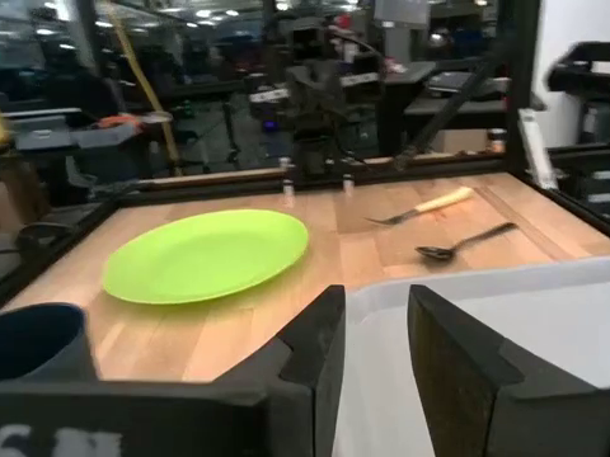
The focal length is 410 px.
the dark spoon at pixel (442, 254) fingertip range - 39.1 cm
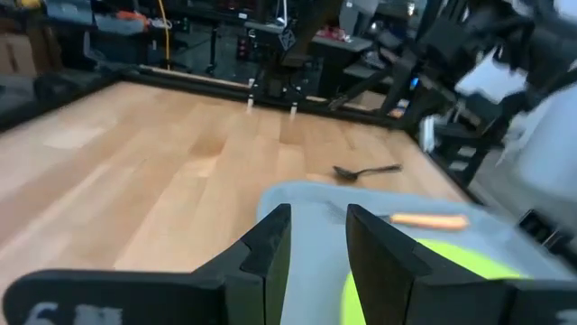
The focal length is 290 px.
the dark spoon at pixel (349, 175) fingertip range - 38.6 cm
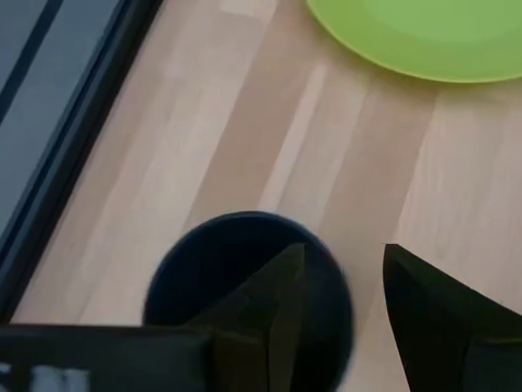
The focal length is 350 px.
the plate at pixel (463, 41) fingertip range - 23.0 cm
